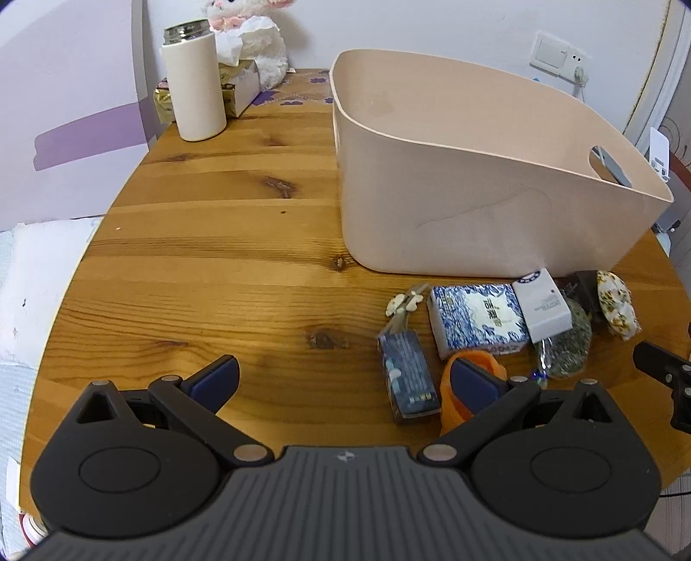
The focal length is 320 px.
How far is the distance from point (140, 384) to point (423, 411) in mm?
177

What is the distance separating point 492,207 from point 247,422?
0.186 m

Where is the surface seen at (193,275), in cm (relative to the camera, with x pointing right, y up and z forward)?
(-11.6, 0.4, 22.6)

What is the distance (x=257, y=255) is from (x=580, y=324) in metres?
0.245

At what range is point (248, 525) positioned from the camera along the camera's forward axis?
0.127 feet

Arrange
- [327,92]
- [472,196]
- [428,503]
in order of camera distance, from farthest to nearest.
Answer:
[327,92] > [472,196] > [428,503]

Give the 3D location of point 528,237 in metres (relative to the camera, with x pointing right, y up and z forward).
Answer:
(0.119, 0.028, 0.187)

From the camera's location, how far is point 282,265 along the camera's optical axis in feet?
0.775

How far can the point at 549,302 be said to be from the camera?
0.600 feet

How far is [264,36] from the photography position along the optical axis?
0.373 meters

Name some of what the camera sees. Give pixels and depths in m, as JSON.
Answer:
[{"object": "round wooden table", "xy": [215, 258], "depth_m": 0.237}, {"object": "white box", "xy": [546, 304], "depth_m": 0.184}, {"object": "green herb bag", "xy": [563, 349], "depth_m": 0.181}, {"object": "blue-white patterned box", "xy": [475, 319], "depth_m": 0.191}, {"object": "dark blue packet", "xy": [406, 375], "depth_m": 0.168}, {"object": "white thermos", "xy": [194, 82], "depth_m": 0.282}]

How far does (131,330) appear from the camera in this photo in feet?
0.641

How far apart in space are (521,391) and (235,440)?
3.17 inches

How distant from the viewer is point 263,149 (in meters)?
0.332

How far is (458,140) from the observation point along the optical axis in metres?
0.325

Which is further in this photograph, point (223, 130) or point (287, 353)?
point (223, 130)

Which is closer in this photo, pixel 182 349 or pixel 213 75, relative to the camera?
pixel 182 349

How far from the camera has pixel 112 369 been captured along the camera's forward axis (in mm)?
176
